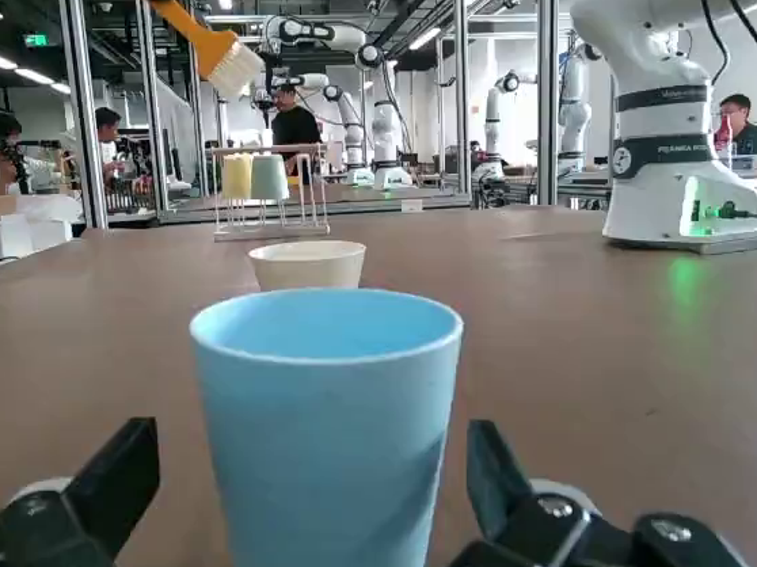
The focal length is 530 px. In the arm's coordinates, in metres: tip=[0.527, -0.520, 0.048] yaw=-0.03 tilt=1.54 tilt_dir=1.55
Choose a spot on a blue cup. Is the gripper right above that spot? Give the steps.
Blue cup: pixel (328, 383)
Going straight down, the gripper lands: below the image
Error right in the image ≈ 0.007 m
Error up in the image ≈ -0.036 m, after correcting for the viewing angle (in raw pixels, the point is above the landing spot)
Image right, in the arm's axes = (cos(yaw), sin(yaw)) = (cos(-0.03), sin(-0.03)) = (1.000, -0.030)
Image up, in the arm's axes = (-sin(yaw), cos(yaw)) = (0.030, 1.000)
Move = error right * image right + error up * image up = 0.007 * (1.000, -0.030) + (-0.036) * (0.030, 1.000) = (0.006, -0.036) m
Goal = tip + move = (0.527, -0.520) + (0.006, -0.036) = (0.533, -0.556) m
Length of the move = sqrt(0.006^2 + (-0.036)^2) = 0.036 m
Lined up (within 0.02 m)? 0.036 >= 0.02, so no
